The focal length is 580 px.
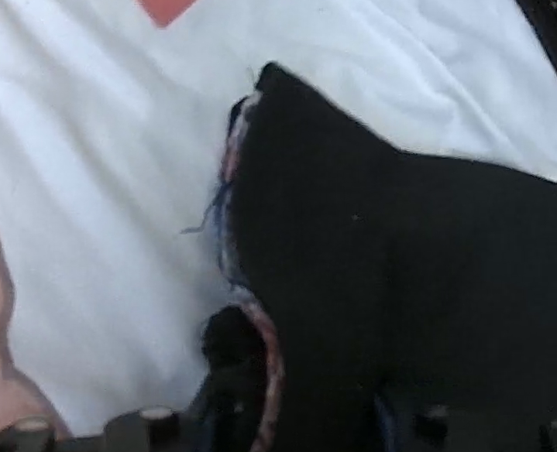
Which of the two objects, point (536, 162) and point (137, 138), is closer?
point (137, 138)

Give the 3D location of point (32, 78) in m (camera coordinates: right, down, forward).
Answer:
(-0.079, -0.048, 0.169)

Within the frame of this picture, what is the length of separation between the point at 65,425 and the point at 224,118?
116mm

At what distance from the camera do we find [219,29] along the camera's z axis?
21.4 centimetres

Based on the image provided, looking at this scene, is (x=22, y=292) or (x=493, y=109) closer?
(x=22, y=292)

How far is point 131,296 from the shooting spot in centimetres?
16.3

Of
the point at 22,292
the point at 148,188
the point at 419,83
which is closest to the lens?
the point at 22,292

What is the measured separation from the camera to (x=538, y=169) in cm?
28.2

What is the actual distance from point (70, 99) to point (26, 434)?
119 mm

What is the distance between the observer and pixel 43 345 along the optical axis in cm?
14.6

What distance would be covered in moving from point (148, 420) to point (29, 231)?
8.4 cm

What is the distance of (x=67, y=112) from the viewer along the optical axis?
0.563ft

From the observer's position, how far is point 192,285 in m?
0.173

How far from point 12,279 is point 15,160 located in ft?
0.119

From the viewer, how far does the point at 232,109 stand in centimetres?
20.3

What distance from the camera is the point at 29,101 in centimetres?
16.7

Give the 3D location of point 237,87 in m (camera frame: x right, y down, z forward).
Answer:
(-0.015, -0.051, 0.208)

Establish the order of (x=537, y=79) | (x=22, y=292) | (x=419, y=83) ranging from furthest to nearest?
(x=537, y=79)
(x=419, y=83)
(x=22, y=292)

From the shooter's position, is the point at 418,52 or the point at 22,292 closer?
the point at 22,292

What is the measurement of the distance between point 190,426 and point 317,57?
174 millimetres

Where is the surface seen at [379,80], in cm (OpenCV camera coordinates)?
(4.4, -6.4, 24.4)

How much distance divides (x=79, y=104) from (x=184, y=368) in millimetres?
90

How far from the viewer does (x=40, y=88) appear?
0.557 feet
